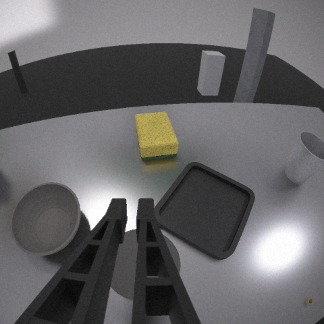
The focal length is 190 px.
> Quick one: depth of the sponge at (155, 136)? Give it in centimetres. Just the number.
31.0
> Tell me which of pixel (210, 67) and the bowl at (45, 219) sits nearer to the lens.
bowl at (45, 219)
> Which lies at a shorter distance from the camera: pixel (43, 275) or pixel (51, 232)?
pixel (43, 275)
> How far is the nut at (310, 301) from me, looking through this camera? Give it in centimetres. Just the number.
15.4
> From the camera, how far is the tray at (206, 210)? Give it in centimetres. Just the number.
25.5
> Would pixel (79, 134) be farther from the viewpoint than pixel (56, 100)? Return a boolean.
False
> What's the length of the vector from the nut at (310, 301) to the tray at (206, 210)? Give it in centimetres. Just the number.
21.9
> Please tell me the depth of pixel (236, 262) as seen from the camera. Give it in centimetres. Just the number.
20.7
